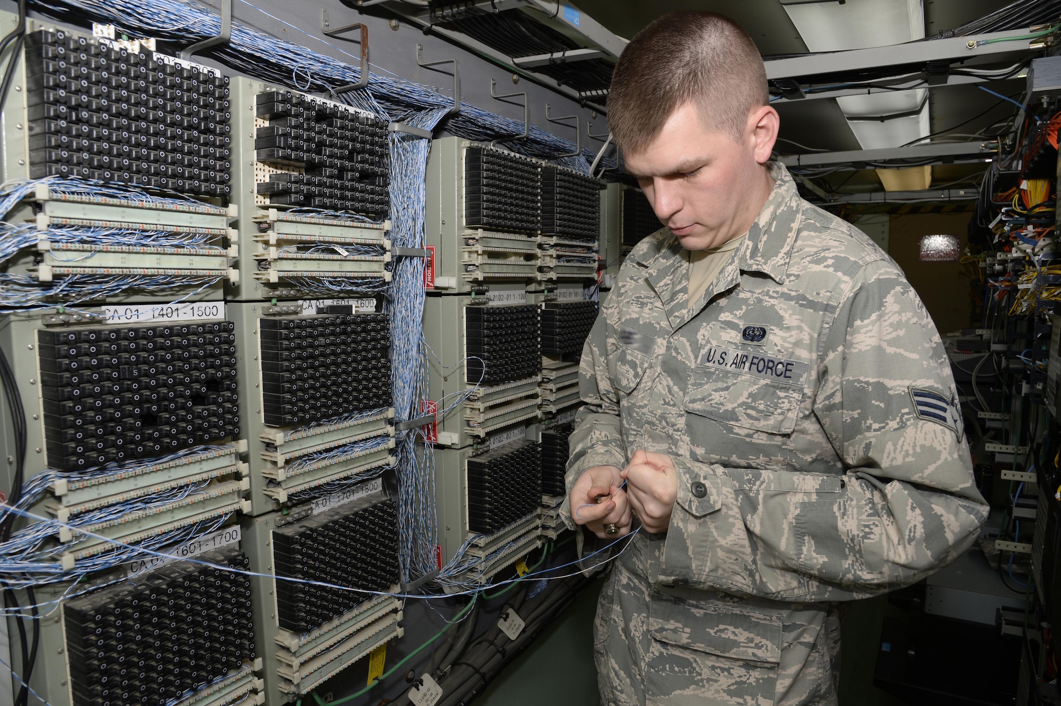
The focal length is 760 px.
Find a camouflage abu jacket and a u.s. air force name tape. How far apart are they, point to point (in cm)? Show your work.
Camouflage abu jacket: at (785, 411), depth ~ 78.5 cm
U.s. air force name tape: at (754, 365), depth ~ 80.5 cm
Gap across the image ~ 5.5 cm
Depth gap = 80.5 - 78.5 = 2.0 cm
Straight-line distance = sqrt(gap across the image**2 + depth gap**2) = sqrt(5.5**2 + 2.0**2) = 5.9 cm
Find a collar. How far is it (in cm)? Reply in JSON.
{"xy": [746, 258], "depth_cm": 82.8}
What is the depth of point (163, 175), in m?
0.931
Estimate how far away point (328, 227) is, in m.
1.161
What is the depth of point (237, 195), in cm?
104.9
